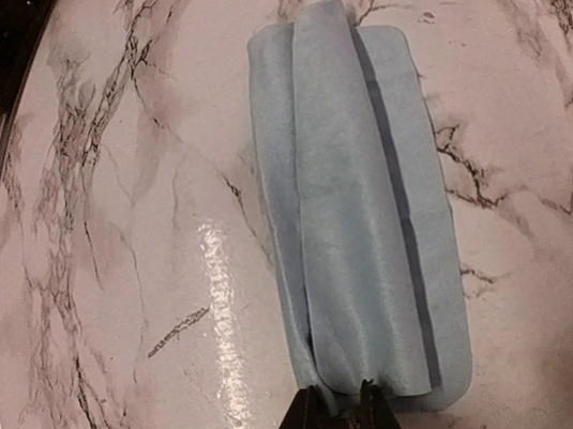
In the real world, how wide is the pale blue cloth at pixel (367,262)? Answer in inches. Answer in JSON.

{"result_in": 2.1}

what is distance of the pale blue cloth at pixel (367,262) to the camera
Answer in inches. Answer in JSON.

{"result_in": 3.9}

